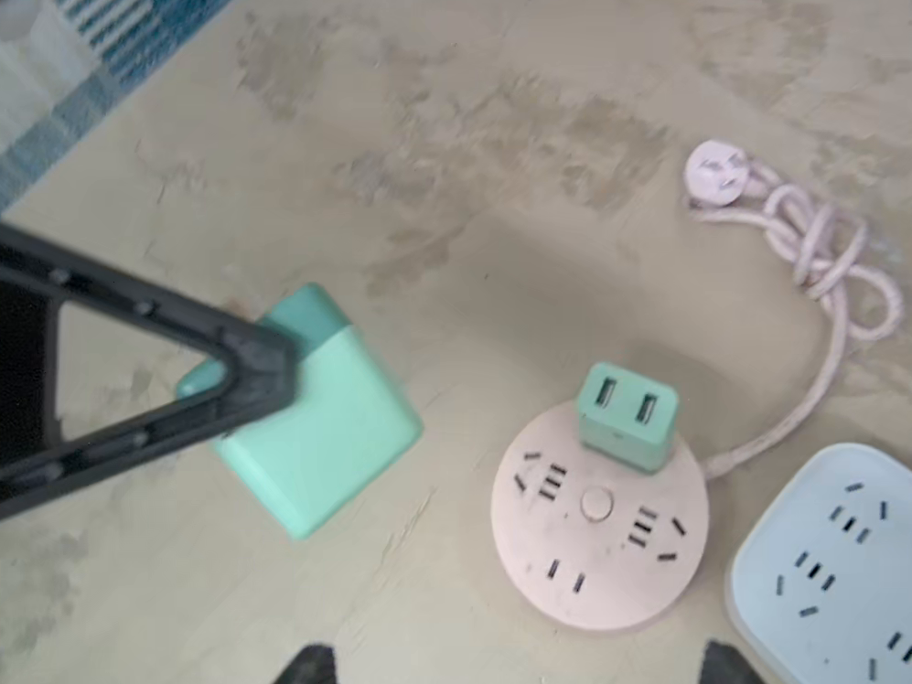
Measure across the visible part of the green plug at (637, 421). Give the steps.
Real size ≈ 4.1 cm
Edge pixels: (577, 398), (674, 435)
Apparent size = sqrt((674 - 577)^2 + (435 - 398)^2) = 104 px
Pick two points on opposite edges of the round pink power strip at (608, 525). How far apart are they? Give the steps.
Real size ≈ 9.8 cm
Edge pixels: (493, 489), (701, 555)
Apparent size = sqrt((701 - 493)^2 + (555 - 489)^2) = 218 px
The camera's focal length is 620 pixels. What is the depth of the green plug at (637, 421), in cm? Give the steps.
Distance from the camera = focal length * real size / apparent size = 620 * 4.1 / 104 = 24.4 cm
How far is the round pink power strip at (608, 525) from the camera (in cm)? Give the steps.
Distance from the camera = focal length * real size / apparent size = 620 * 9.8 / 218 = 27.9 cm
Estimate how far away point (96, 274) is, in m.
0.12
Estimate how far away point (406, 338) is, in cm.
37.5
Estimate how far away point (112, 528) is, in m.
0.35
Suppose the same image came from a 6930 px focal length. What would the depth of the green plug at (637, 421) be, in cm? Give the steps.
Distance from the camera = focal length * real size / apparent size = 6930 * 4.1 / 104 = 273.2 cm
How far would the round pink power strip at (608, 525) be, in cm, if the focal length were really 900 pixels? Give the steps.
Distance from the camera = focal length * real size / apparent size = 900 * 9.8 / 218 = 40.5 cm
